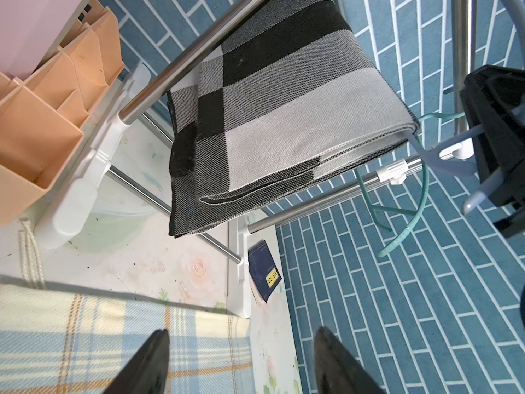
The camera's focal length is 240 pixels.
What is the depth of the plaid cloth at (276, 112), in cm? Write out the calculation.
Physical size ≈ 26.0 cm
Edges: (171, 184), (364, 53)
Apparent size = √((364 − 171)² + (184 − 53)²) = 233 px
Depth = focal length × physical size ÷ apparent size = 240 × 26.0 ÷ 233 = 26.8 cm
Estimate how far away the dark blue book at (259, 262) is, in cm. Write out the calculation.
Physical size ≈ 13.6 cm
Edges: (252, 246), (272, 291)
Apparent size = √((272 − 252)² + (291 − 246)²) = 49 px
Depth = focal length × physical size ÷ apparent size = 240 × 13.6 ÷ 49 = 66.6 cm
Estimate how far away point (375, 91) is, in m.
0.238
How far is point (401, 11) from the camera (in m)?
0.453
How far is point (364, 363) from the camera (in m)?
0.641
